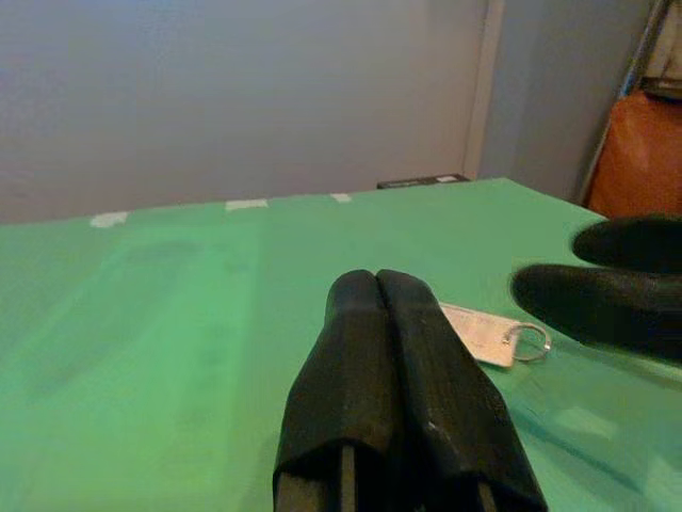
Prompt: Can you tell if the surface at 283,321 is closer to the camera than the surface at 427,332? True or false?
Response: False

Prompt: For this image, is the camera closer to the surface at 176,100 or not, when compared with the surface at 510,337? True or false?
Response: False

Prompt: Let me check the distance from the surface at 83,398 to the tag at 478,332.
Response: ~224 mm

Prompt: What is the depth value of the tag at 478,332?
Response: ~270 mm

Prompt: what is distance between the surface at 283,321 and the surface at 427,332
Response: ~223 mm

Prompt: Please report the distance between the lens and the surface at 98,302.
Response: ~301 mm

